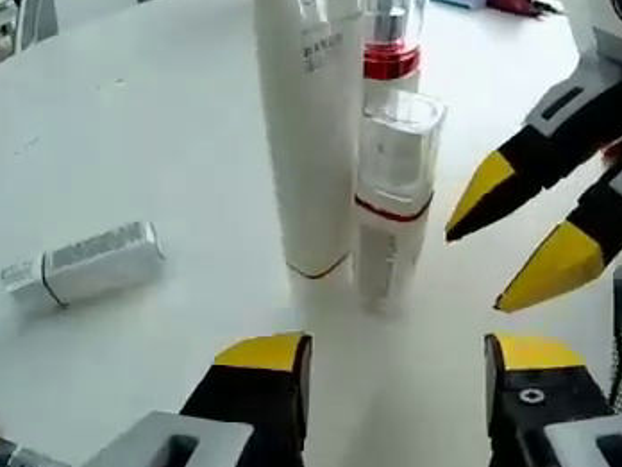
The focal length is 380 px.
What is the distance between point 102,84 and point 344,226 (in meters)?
0.475

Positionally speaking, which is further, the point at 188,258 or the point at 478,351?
the point at 188,258

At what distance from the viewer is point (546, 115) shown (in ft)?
0.498

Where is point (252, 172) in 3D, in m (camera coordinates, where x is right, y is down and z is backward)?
(-0.048, -0.048, -0.304)

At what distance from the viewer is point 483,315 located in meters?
0.200

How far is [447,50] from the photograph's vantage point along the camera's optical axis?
0.523m

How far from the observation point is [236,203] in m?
0.279

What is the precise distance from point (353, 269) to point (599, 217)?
0.423 feet

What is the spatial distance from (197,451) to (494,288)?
0.662ft

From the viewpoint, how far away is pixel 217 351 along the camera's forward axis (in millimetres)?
195

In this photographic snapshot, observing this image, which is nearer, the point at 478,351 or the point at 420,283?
the point at 478,351

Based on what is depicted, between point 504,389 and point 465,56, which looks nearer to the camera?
point 504,389

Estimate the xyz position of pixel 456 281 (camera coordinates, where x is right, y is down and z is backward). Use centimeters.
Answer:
(8.8, 3.2, -22.0)

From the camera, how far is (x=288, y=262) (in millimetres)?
193

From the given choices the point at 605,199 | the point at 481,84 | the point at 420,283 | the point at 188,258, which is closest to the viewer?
the point at 605,199

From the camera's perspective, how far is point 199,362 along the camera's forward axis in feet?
0.625

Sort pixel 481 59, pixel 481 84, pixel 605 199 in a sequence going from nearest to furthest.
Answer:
pixel 605 199, pixel 481 84, pixel 481 59

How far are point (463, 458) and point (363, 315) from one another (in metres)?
0.096

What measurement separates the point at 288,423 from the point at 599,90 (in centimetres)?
18.6

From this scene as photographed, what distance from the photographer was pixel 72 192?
0.959 feet

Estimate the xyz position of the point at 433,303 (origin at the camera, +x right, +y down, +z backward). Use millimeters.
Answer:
(69, 42, -210)

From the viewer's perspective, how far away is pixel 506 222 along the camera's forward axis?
25.1cm

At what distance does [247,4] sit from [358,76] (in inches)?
32.95
